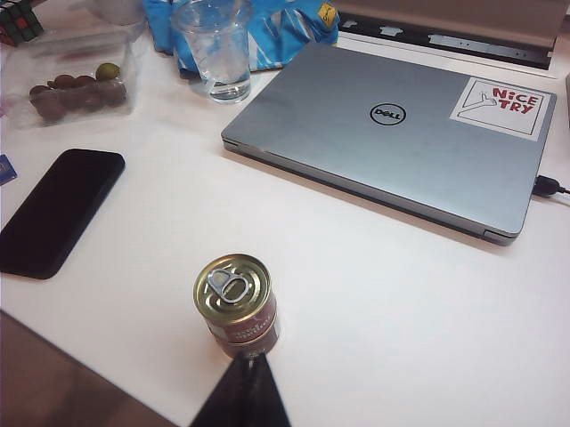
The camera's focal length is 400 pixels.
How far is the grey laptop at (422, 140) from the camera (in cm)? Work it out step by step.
Physical size: about 31.5 cm
Edge pixels: (257, 96), (536, 172)
Apparent size = sqrt((536 - 257)^2 + (172 - 96)^2) = 289 px
Distance from the camera = focal length * physical size / apparent size = 400 * 31.5 / 289 = 43.6 cm
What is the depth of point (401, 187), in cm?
39.0
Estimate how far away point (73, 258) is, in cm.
39.4
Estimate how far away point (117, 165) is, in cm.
45.7
